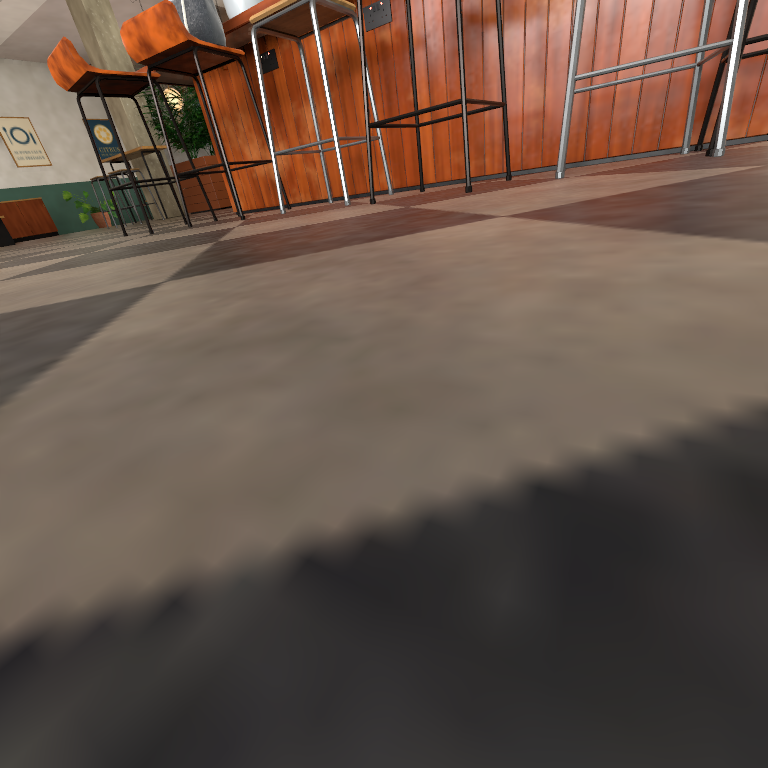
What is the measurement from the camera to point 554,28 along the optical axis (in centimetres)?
149.9

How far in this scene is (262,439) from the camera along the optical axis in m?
0.160

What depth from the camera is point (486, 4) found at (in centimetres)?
156.7

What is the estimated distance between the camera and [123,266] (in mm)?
844

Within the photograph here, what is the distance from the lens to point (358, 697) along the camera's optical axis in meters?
0.075

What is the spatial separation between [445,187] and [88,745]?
207.0cm

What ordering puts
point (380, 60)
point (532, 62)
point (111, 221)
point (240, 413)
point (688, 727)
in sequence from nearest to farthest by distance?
point (688, 727), point (240, 413), point (532, 62), point (380, 60), point (111, 221)

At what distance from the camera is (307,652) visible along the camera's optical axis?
0.084 m

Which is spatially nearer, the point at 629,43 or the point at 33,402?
the point at 33,402

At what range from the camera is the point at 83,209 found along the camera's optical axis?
34.904 ft

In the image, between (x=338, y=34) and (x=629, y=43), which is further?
(x=338, y=34)

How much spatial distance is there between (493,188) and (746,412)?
135.8 centimetres

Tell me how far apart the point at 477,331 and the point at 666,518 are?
145mm

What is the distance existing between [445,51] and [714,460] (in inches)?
87.60

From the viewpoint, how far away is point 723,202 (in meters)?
0.467

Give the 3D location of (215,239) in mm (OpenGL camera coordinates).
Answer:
(-503, 432, -1126)

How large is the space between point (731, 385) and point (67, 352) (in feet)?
1.426

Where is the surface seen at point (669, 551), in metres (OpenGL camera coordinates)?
(0.069, -0.041, -0.091)

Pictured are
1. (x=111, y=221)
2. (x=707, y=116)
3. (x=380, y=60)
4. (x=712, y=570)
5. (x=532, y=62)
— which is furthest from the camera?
(x=111, y=221)

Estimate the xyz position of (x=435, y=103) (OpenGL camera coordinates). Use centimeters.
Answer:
(25.0, 136.4, -183.4)

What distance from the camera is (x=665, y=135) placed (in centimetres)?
148.5

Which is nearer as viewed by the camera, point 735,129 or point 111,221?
point 735,129

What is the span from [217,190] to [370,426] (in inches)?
319.11
